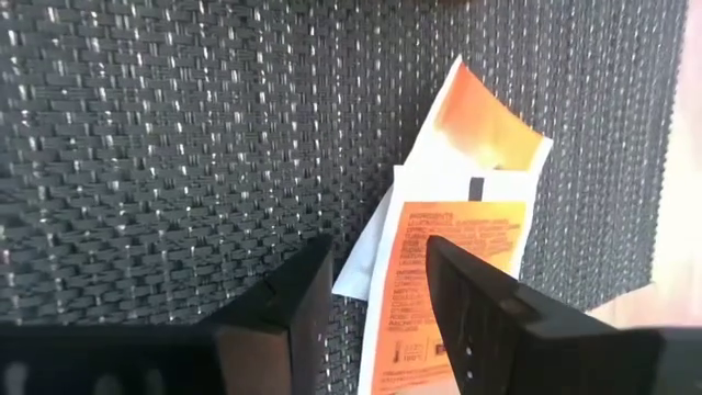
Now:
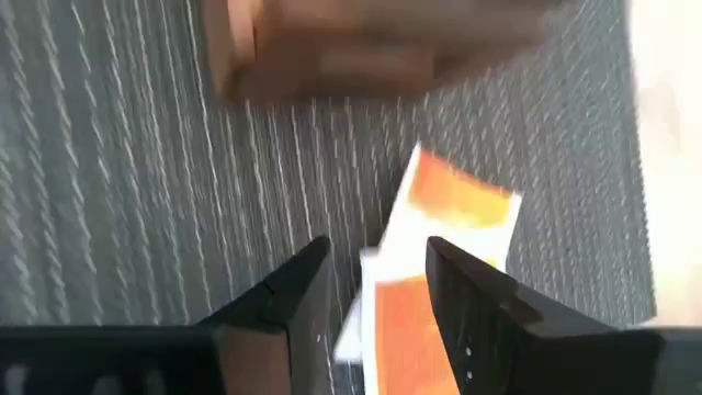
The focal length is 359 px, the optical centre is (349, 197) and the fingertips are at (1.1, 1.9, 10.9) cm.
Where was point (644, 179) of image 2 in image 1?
[669, 143]
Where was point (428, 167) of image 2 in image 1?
[464, 87]
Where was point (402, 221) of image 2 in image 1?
[428, 144]
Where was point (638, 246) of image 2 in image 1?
[649, 212]
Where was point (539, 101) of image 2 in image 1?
[587, 32]
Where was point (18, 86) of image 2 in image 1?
out of view
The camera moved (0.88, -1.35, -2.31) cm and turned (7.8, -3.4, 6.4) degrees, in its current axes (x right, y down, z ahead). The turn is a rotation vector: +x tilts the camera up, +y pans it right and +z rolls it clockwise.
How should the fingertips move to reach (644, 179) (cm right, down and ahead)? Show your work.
In image 1: (669, 143)
Lens distortion: small
Corrected for the turn = (669, 143) rotated by (-7.8, 3.4, -6.4) degrees = (697, 153)
Disparity in x = 697 - 644 = 53 px
Pixels from centre = 697 - 349 = 348 px
Depth = (focal length · move right - pixels from centre · move ahead) / disparity = (359 · 0.88 - 348 · (-2.31)) / 53 = (315.92 - (-803.88)) / 53 = 1119.8 / 53 = 21.1 cm
Right of the camera ≈ 17.7 cm
Down from the camera ≈ -1.1 cm
Offset = (right, down, depth) - fingertips = (17.7, -1.1, 21.1) - (1.1, 1.9, 10.9) = (16.6, -3.0, 10.2) cm
Between the fingers? no
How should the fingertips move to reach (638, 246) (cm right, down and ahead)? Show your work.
In image 1: (649, 212)
Lens distortion: small
Corrected for the turn = (649, 212) rotated by (-7.8, 3.4, -6.4) degrees = (693, 226)
Disparity in x = 693 - 638 = 55 px
Pixels from centre = 693 - 349 = 344 px
Depth = (focal length · move right - pixels from centre · move ahead) / disparity = (359 · 0.88 - 344 · (-2.31)) / 55 = (315.92 - (-794.64)) / 55 = 1110.56 / 55 = 20.2 cm
Right of the camera ≈ 16.6 cm
Down from the camera ≈ 2.8 cm
Offset = (right, down, depth) - fingertips = (16.6, 2.8, 20.2) - (1.1, 1.9, 10.9) = (15.5, 0.9, 9.3) cm
Between the fingers? no
